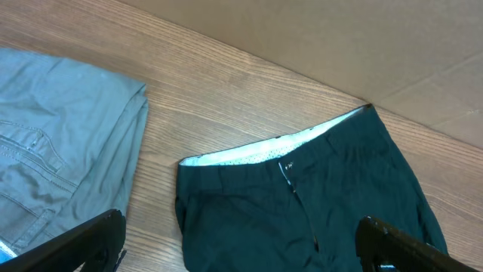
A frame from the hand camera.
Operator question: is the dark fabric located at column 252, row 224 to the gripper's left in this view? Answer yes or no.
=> No
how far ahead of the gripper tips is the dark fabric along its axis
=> That'd be 0.237 m.
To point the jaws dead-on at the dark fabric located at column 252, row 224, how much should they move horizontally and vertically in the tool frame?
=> Shift 0.017 m right and 0.243 m down.
